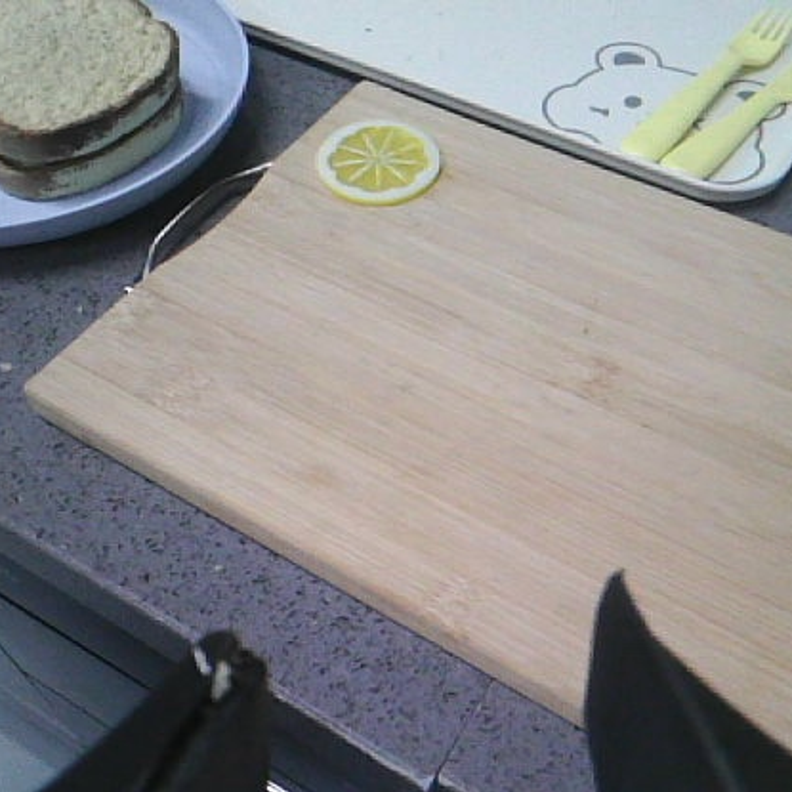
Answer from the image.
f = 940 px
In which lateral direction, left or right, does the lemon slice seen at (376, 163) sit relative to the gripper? left
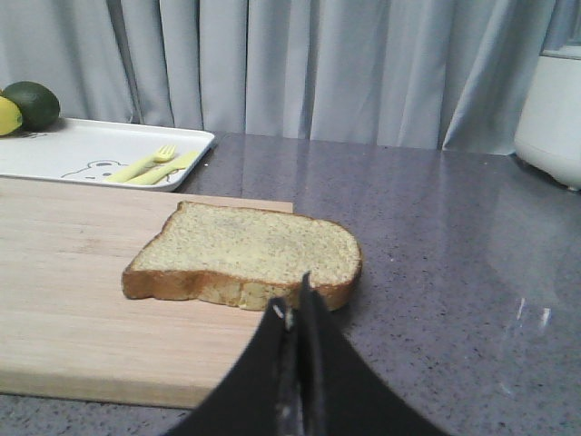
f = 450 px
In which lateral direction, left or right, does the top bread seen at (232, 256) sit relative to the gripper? left
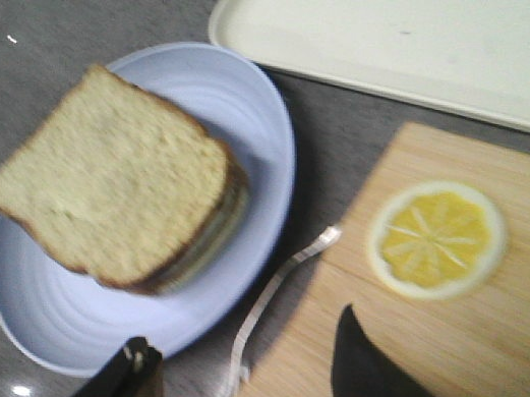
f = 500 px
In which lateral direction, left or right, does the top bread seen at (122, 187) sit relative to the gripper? left
